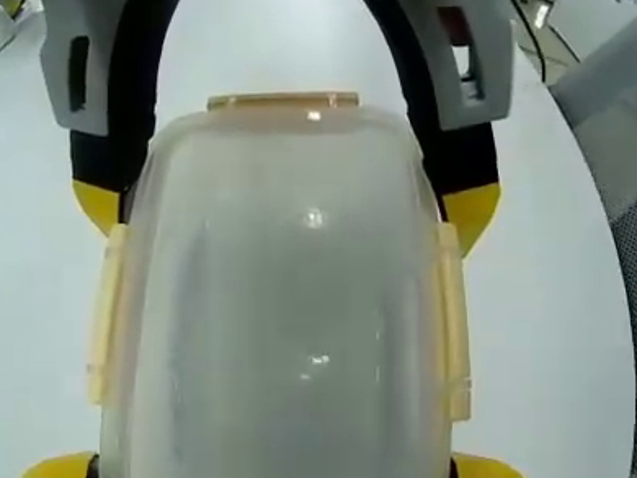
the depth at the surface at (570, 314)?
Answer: 17.1 cm.
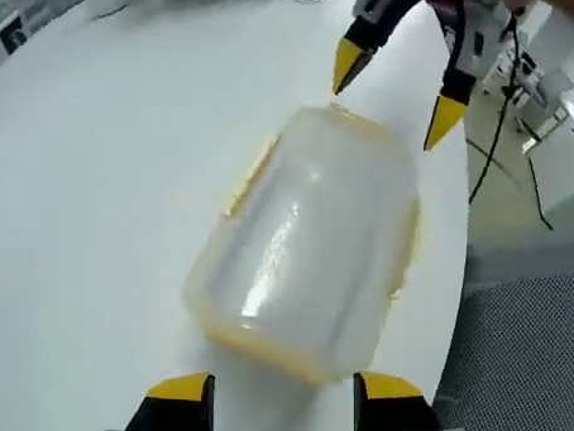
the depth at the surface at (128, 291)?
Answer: 18.3 cm.
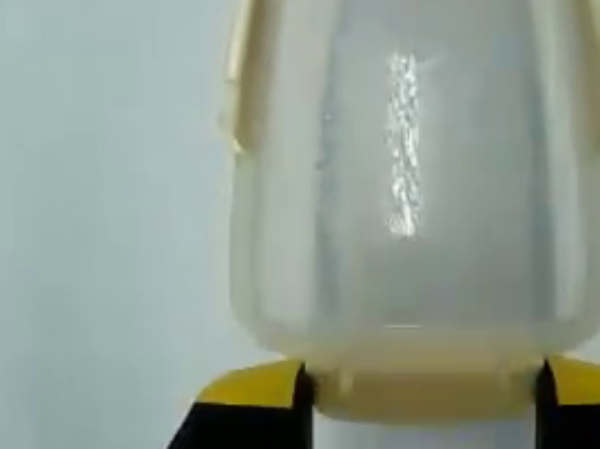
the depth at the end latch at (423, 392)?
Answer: 11.3 cm.
